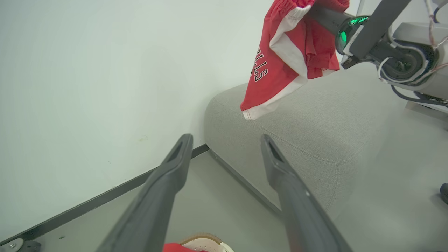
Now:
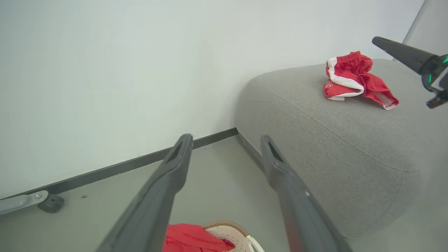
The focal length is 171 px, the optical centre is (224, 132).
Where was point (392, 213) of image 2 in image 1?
[338, 199]
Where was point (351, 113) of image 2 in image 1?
[294, 119]
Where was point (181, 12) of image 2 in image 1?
[135, 50]
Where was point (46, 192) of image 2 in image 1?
[21, 240]
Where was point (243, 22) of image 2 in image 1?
[195, 51]
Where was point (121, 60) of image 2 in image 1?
[83, 100]
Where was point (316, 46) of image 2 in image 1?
hidden
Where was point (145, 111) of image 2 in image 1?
[113, 143]
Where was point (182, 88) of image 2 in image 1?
[147, 116]
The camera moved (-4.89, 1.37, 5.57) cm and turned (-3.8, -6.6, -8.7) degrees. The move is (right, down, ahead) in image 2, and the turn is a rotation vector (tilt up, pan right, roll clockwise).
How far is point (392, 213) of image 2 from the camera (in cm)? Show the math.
Match in image 1: (338, 199)
Lens distortion: too large to triangulate
Depth by eye ~ 33.8 cm
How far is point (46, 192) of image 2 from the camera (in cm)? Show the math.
Match in image 1: (21, 240)
Lens distortion: too large to triangulate
Depth by eye ~ 49.3 cm
